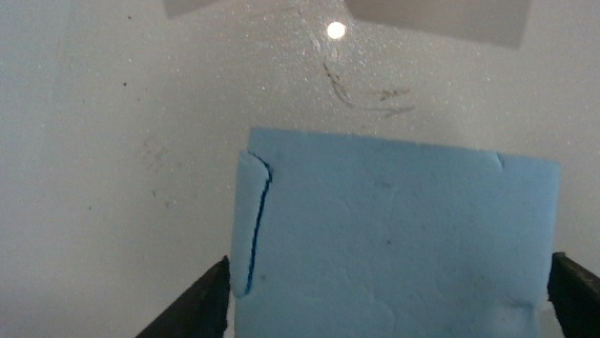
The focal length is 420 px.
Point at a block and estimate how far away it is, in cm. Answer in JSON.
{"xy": [389, 282], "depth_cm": 7.6}
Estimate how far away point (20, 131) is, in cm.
17.0
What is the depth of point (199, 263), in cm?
15.0
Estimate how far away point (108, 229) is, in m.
0.158
